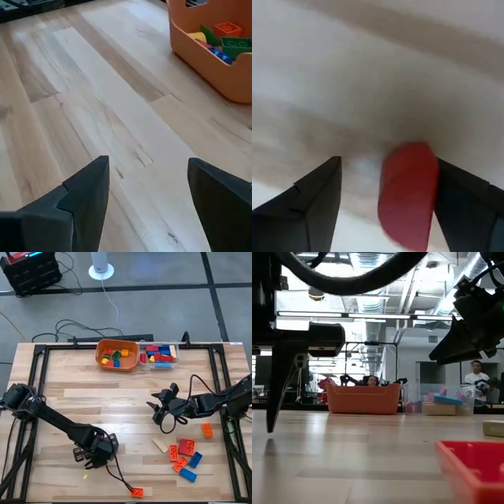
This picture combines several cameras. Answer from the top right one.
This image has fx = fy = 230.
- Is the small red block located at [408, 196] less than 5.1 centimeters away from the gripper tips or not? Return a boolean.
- true
